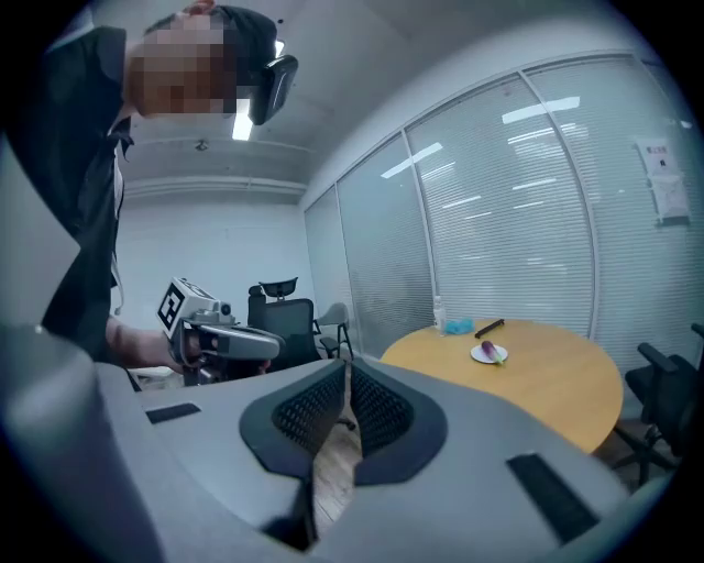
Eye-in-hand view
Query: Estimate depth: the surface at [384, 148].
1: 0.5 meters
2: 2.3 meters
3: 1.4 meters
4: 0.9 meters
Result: 3: 1.4 meters
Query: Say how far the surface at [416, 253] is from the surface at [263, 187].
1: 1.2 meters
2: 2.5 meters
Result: 2: 2.5 meters
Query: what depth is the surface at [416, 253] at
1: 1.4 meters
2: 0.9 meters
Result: 1: 1.4 meters
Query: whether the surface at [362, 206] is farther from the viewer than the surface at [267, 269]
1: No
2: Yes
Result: 1: No
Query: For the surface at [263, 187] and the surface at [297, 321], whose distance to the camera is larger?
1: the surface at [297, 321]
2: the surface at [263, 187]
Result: 2: the surface at [263, 187]
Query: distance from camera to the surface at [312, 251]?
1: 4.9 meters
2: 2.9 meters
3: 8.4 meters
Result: 2: 2.9 meters
